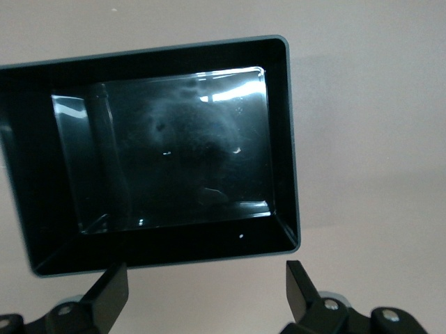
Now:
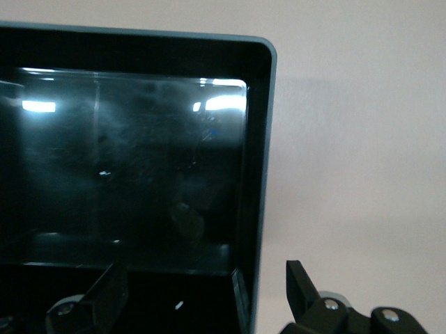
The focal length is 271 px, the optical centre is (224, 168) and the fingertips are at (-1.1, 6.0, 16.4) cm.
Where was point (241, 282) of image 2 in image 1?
[282, 219]
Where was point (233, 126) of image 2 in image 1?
[257, 102]
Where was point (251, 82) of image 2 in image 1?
[268, 66]
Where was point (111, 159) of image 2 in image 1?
[170, 142]
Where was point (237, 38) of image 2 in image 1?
[258, 38]
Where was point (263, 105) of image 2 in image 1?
[281, 83]
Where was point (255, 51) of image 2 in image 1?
[271, 44]
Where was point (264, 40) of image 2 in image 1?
[278, 36]
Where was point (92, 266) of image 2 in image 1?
[168, 225]
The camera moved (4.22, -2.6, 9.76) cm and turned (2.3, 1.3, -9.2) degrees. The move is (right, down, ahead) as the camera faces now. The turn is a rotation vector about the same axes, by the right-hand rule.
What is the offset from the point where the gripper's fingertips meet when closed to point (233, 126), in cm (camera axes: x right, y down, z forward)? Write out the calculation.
Match in image 1: (257, 102)
Lens distortion: small
Without the rotation = (257, 102) rotated by (-2.3, -1.3, 9.2) degrees = (260, 119)
Shift in x = 260 - 233 = 27 px
Pixels from centre = 260 - 224 = 36 px
Depth = (focal length · move right - pixels from centre · move ahead) / shift = (271 · 4.22 - 36 · 9.76) / 27 = (1143.62 - 351.36) / 27 = 792.26 / 27 = 29.3 cm
Right of the camera = (x - centre x) · depth / focal length = (233 - 224) · 29.3 / 271 = 1.0 cm
Down from the camera = (y - centre y) · depth / focal length = (126 - 168) · 29.3 / 271 = -4.5 cm
Offset = (right, down, depth) - fingertips = (1.0, -4.5, 29.3) - (-1.1, 6.0, 16.4) = (2.1, -10.5, 12.9) cm
Would the fingertips close on that exact spot? no
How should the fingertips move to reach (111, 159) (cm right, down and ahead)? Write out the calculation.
Match in image 1: (170, 142)
Lens distortion: small
Without the rotation = (170, 142) rotated by (-2.3, -1.3, 9.2) degrees = (168, 144)
Shift in x = 168 - 111 = 57 px
Pixels from centre = 168 - 224 = -56 px
Depth = (focal length · move right - pixels from centre · move ahead) / shift = (271 · 4.22 - (-56) · 9.76) / 57 = (1143.62 - (-546.56)) / 57 = 1690.18 / 57 = 29.7 cm
Right of the camera ≈ -12.5 cm
Down from the camera ≈ -0.9 cm
Offset = (right, down, depth) - fingertips = (-12.5, -0.9, 29.7) - (-1.1, 6.0, 16.4) = (-11.4, -6.9, 13.3) cm
Would the fingertips close on that exact spot? no
